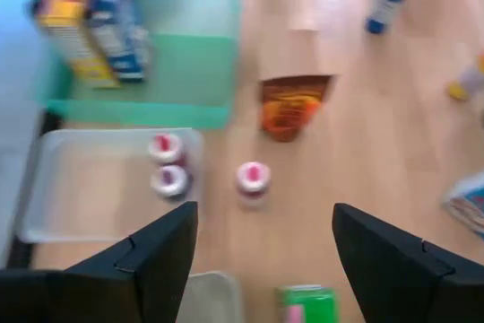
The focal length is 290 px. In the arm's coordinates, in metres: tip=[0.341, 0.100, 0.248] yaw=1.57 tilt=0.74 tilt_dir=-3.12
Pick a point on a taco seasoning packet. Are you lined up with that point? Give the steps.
Taco seasoning packet: pixel (293, 94)
Going straight down, the gripper lands at: (252, 263)
Gap right in the picture ~ 0.046 m
Gap up in the picture ~ 0.166 m
Picture right, in the arm's axes = (cos(yaw), sin(yaw)) = (cos(1.57), sin(1.57)) = (0.001, 1.000)
Picture up, in the arm's axes = (-sin(yaw), cos(yaw)) = (-1.000, 0.001)
Move = gap right * picture right + gap up * picture up = 0.046 * (0.001, 1.000) + 0.166 * (-1.000, 0.001) = (-0.166, 0.046) m
Target = tip + move = (0.341, 0.100) + (-0.166, 0.046) = (0.175, 0.146) m
Distance to move = sqrt((-0.166)**2 + 0.046**2) = 0.172 m
Lined up (within 0.02 m)? 0.172 >= 0.02, so no
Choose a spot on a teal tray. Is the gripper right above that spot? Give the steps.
Teal tray: pixel (184, 95)
Going straight down, the gripper lands at: (252, 263)
Gap right in the picture ~ -0.096 m
Gap up in the picture ~ 0.233 m
Picture right, in the arm's axes = (cos(yaw), sin(yaw)) = (cos(1.57), sin(1.57)) = (0.001, 1.000)
Picture up, in the arm's axes = (-sin(yaw), cos(yaw)) = (-1.000, 0.001)
Move = gap right * picture right + gap up * picture up = -0.096 * (0.001, 1.000) + 0.233 * (-1.000, 0.001) = (-0.233, -0.096) m
Target = tip + move = (0.341, 0.100) + (-0.233, -0.096) = (0.108, 0.004) m
Distance to move = sqrt((-0.233)**2 + (-0.096)**2) = 0.252 m
Lined up (within 0.02 m)? 0.252 >= 0.02, so no
